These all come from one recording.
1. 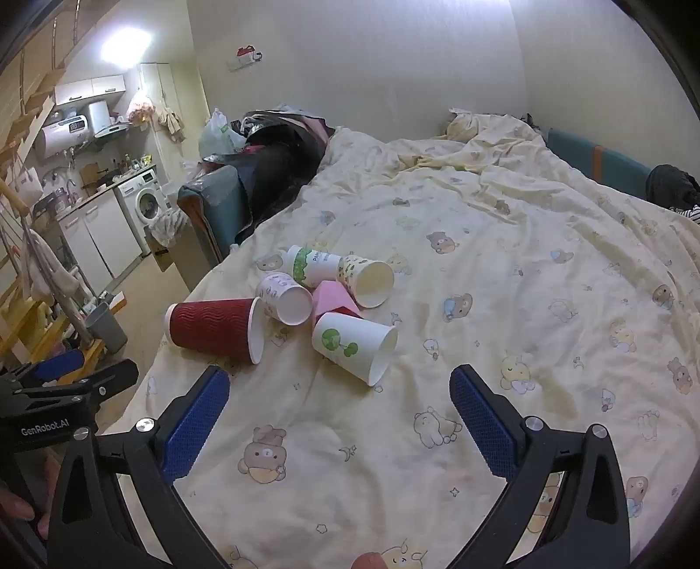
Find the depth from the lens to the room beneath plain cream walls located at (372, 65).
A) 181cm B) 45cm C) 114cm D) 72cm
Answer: C) 114cm
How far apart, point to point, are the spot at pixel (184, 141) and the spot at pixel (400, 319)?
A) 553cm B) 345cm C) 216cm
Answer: B) 345cm
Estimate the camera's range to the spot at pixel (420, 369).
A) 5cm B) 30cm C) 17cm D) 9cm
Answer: B) 30cm
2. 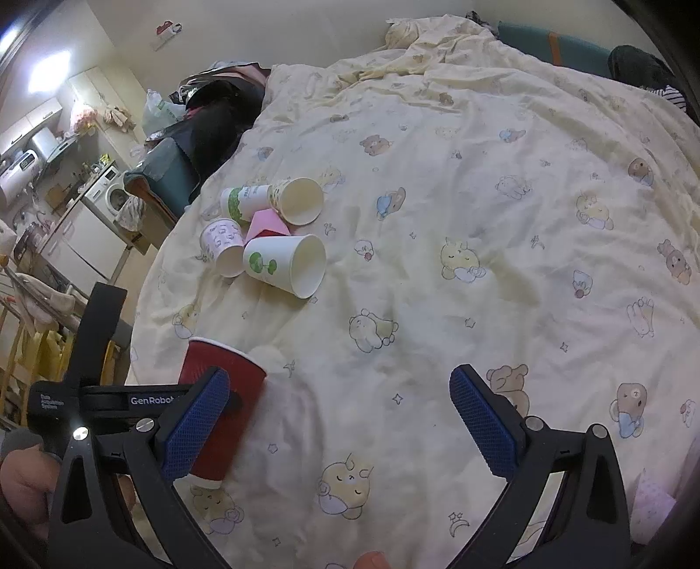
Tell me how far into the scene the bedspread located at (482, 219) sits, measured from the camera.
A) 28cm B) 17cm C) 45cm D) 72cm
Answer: A) 28cm
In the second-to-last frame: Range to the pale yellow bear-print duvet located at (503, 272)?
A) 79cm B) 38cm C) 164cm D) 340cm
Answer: B) 38cm
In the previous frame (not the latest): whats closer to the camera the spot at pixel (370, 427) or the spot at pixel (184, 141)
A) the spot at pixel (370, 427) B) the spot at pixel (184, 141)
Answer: A) the spot at pixel (370, 427)
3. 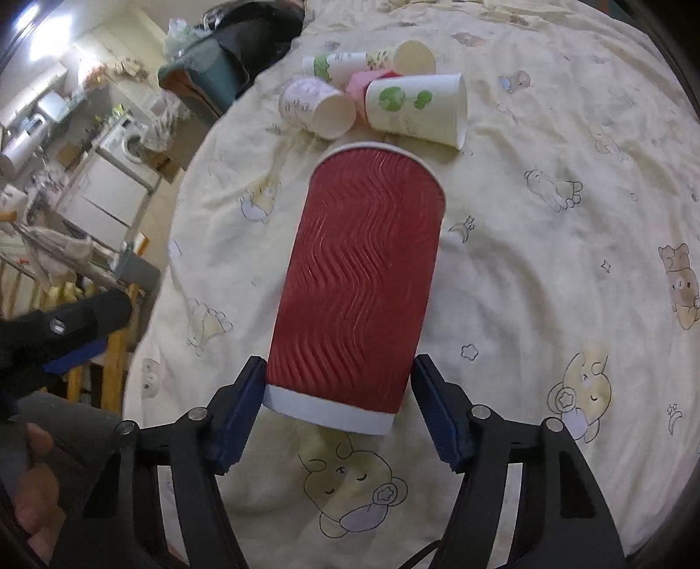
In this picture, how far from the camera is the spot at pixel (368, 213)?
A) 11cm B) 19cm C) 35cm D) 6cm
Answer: A) 11cm
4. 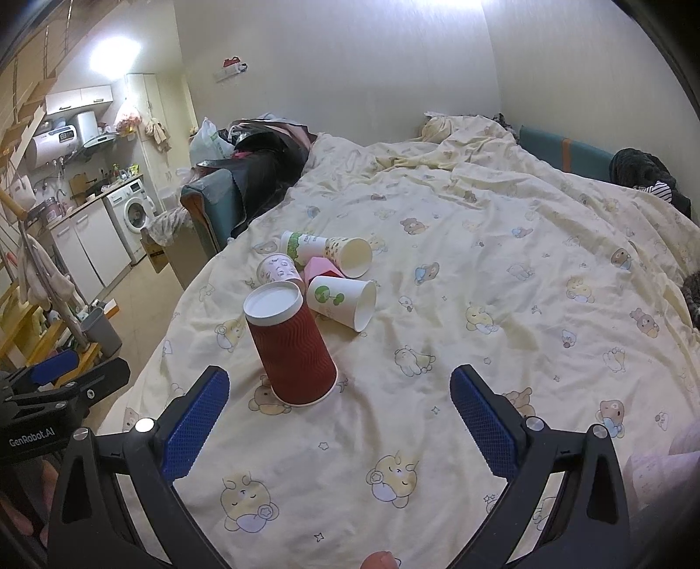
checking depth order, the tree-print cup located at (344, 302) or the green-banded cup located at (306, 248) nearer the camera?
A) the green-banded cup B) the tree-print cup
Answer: B) the tree-print cup
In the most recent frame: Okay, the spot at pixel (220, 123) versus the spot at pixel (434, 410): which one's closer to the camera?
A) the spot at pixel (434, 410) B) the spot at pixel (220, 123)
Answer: A) the spot at pixel (434, 410)
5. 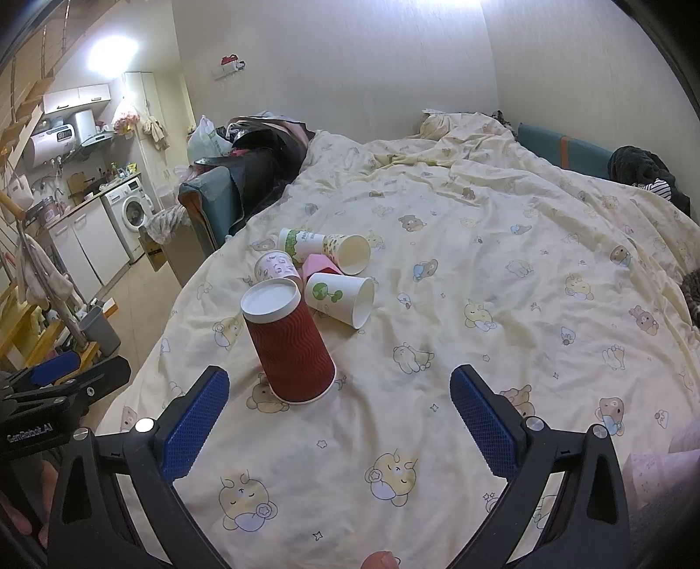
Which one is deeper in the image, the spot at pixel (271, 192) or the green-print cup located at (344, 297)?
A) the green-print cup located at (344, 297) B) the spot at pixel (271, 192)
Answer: B) the spot at pixel (271, 192)
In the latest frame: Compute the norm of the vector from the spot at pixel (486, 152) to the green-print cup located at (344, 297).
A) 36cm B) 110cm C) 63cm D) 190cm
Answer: B) 110cm
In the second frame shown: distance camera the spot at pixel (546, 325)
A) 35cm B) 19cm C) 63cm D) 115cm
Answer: B) 19cm
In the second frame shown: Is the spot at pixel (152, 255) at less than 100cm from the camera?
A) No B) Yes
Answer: A) No
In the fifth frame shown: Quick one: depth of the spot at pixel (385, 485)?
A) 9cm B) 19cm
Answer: B) 19cm
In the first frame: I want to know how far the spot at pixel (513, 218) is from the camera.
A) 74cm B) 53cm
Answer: B) 53cm
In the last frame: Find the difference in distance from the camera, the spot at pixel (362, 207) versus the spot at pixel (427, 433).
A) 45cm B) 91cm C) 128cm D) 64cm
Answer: A) 45cm
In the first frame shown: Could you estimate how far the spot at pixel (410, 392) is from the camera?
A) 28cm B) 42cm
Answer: A) 28cm
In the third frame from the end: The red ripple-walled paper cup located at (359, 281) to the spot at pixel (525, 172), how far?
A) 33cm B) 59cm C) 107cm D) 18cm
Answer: D) 18cm
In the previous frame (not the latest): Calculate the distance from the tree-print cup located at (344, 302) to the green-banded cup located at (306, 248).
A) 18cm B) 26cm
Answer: A) 18cm
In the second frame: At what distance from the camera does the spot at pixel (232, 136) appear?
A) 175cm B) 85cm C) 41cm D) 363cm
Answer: B) 85cm
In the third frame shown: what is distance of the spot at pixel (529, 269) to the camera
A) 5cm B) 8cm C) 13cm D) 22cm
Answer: C) 13cm
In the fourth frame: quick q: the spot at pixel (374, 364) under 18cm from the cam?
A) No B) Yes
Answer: A) No
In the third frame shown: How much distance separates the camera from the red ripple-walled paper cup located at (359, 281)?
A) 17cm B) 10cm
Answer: B) 10cm
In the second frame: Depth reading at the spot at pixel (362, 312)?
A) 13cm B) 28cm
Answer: B) 28cm
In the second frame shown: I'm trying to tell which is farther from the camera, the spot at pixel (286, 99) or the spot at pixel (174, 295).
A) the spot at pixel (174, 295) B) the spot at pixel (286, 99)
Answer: B) the spot at pixel (286, 99)
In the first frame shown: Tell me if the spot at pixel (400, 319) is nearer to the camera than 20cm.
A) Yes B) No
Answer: B) No
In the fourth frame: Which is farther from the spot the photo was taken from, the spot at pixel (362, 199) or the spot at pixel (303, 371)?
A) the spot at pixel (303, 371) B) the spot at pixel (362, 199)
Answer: B) the spot at pixel (362, 199)
